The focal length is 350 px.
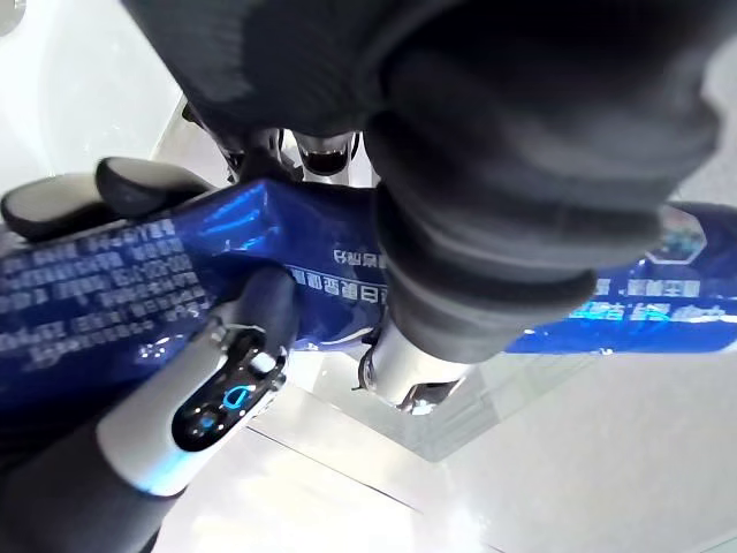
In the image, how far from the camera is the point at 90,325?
0.086 meters

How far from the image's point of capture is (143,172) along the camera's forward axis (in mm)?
98

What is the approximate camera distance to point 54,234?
9.6 centimetres

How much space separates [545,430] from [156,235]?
92.3 cm

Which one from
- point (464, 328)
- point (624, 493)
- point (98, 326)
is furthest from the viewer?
point (624, 493)

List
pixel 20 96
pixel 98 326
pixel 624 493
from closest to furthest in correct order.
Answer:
pixel 98 326, pixel 20 96, pixel 624 493

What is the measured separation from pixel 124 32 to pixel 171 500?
0.491m

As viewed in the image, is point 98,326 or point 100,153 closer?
point 98,326

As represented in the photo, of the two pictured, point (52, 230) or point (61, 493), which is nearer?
point (61, 493)

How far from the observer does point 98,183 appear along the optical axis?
94 mm

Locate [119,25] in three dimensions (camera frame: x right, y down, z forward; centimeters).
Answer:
(-27.5, -27.8, 36.7)

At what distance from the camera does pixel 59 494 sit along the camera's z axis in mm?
67

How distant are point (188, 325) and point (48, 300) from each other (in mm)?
34

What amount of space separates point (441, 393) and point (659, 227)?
61 millimetres

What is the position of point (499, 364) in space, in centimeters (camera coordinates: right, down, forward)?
(28.6, 18.1, 82.3)

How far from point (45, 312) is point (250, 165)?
0.203ft

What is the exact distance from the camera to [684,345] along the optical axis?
10.4 centimetres

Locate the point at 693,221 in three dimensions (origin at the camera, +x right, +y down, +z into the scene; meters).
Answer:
(0.088, -0.018, 0.097)

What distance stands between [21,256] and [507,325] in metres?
0.122

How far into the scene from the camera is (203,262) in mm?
94

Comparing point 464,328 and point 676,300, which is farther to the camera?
point 676,300

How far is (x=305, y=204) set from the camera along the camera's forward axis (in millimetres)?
88

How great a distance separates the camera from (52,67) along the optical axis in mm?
375
